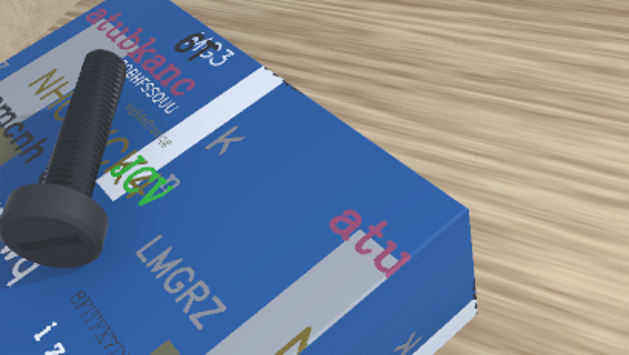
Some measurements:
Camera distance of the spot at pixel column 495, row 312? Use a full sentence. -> Measured from the camera, the spot at pixel column 495, row 312 is 240 millimetres away.
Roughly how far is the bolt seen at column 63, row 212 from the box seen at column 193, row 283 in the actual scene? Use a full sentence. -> The bolt seen at column 63, row 212 and the box seen at column 193, row 283 are 43 millimetres apart.
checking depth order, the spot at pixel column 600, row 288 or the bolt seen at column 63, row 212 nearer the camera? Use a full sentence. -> Looking at the spot at pixel column 600, row 288 and the bolt seen at column 63, row 212, the camera sits closer to the bolt seen at column 63, row 212.
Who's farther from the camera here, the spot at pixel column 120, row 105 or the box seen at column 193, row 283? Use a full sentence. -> Comparing the box seen at column 193, row 283 and the spot at pixel column 120, row 105, the more distant object is the spot at pixel column 120, row 105.
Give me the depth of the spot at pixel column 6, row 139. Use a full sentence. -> The spot at pixel column 6, row 139 sits 275 millimetres from the camera.
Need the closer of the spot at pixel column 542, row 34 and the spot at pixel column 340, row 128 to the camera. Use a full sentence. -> Of the spot at pixel column 542, row 34 and the spot at pixel column 340, row 128, the one in front from the camera's view is the spot at pixel column 340, row 128.
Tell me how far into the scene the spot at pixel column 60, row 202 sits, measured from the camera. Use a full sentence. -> The range from the camera to the spot at pixel column 60, row 202 is 200 millimetres.
